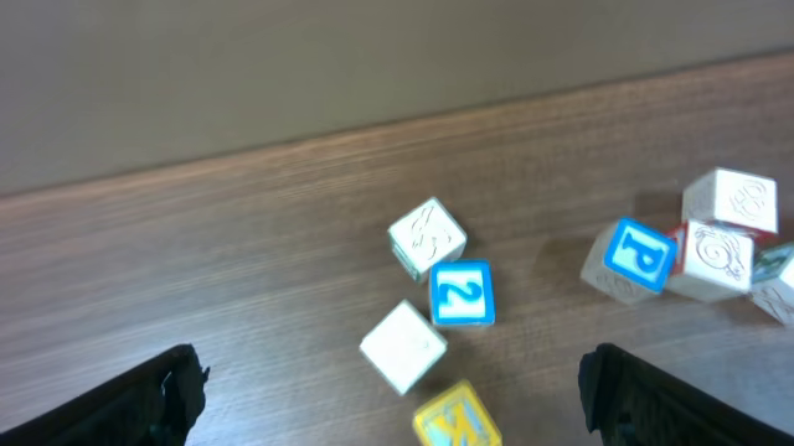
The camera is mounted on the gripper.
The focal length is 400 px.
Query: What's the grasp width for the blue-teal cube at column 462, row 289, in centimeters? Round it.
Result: 3 cm.
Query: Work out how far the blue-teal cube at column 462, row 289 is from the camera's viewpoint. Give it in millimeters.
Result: 201 mm.
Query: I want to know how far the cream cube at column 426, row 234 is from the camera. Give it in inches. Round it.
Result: 8 in.
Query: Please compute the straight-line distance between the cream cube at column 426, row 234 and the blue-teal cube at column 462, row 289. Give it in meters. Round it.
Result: 0.03 m.
